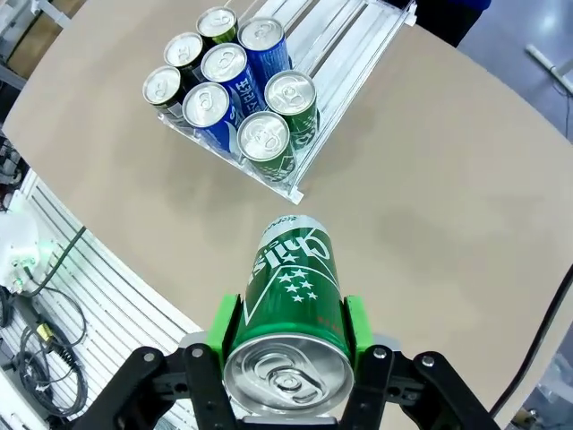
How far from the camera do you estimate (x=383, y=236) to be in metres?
0.422

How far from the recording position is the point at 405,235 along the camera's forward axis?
1.372 feet

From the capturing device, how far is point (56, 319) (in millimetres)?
610

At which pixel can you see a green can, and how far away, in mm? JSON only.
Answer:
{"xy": [291, 296], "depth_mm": 122}

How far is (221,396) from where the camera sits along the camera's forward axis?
0.087m

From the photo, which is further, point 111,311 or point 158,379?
point 111,311

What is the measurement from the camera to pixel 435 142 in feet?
1.382

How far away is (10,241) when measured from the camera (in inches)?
20.91

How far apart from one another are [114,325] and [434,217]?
0.639m

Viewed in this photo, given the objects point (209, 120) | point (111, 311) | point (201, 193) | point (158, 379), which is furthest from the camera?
point (111, 311)

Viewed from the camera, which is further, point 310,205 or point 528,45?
point 528,45

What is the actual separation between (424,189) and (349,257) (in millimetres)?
143

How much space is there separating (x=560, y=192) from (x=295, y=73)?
1.529 feet

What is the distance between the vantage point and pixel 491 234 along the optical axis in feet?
1.323

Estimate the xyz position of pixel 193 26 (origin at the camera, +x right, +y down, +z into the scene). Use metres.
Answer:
(-0.161, -0.351, 0.479)

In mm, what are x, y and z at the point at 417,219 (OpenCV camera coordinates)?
(183, -8, 418)

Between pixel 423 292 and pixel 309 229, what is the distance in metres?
0.297

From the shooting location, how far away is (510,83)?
50.68 inches
